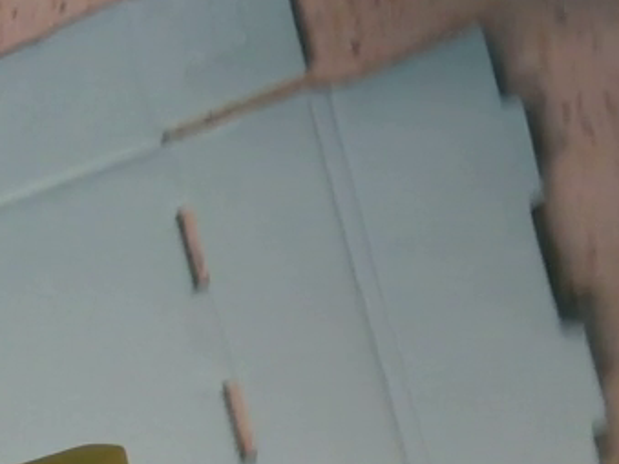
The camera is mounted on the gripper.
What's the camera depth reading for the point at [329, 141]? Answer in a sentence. I'd estimate 16.1 centimeters.
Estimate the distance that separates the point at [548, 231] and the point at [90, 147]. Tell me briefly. approx 12.1 centimeters
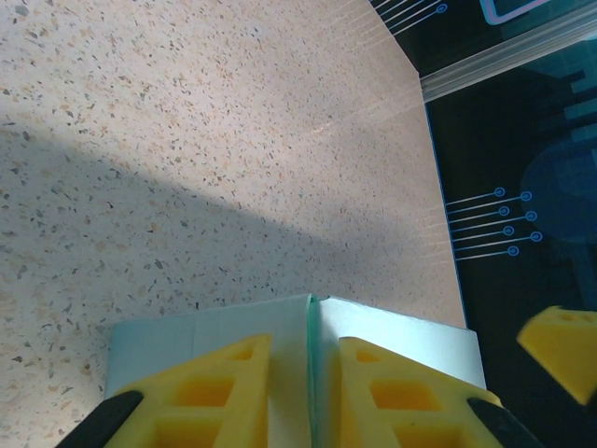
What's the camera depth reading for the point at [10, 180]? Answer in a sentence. I'd estimate 13.0 centimeters.
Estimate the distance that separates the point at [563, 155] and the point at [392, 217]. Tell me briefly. approx 39.4 centimeters
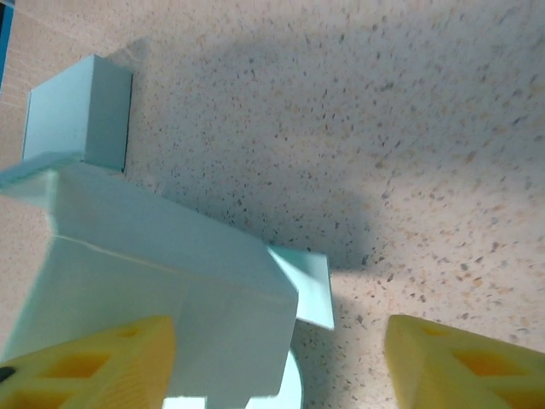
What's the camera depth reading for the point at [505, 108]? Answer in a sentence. I'd estimate 15.1 centimeters.
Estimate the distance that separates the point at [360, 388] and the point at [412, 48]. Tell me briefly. approx 18.4 centimeters
